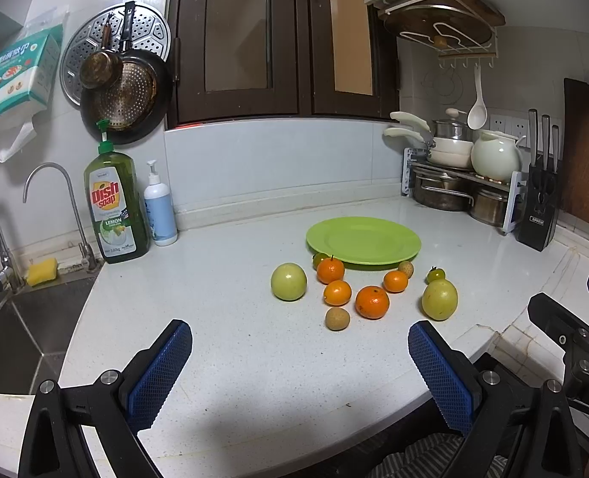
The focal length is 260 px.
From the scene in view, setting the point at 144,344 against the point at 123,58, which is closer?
the point at 144,344

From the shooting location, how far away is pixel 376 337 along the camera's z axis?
0.27 m

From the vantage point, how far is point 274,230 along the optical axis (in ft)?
1.90

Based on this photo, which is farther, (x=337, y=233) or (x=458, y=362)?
(x=337, y=233)

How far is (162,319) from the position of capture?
1.006 ft

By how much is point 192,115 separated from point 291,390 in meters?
0.64

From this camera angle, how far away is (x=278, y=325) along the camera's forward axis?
0.980 ft

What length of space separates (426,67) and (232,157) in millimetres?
717

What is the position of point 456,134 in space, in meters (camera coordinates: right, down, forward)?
(0.477, -0.317, 0.626)

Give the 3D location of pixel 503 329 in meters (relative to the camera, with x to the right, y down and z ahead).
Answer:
(0.270, 0.115, 0.244)

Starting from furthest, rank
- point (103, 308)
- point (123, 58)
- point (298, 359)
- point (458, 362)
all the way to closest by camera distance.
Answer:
point (123, 58)
point (103, 308)
point (298, 359)
point (458, 362)

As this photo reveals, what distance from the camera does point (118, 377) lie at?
0.06m

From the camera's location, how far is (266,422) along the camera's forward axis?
18.1 centimetres

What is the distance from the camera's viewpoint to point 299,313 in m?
0.32

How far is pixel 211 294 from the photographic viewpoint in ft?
1.18

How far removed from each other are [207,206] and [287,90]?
1.282 ft

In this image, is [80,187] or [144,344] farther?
[80,187]

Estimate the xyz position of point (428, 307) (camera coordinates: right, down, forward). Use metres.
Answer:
(0.162, 0.082, 0.281)

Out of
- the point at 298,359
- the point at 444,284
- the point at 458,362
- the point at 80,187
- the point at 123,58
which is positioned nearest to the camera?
the point at 458,362

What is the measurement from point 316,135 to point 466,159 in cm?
44.5

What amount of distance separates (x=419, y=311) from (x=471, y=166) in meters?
0.57

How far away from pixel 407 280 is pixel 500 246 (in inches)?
13.29

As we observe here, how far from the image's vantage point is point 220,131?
0.57 m
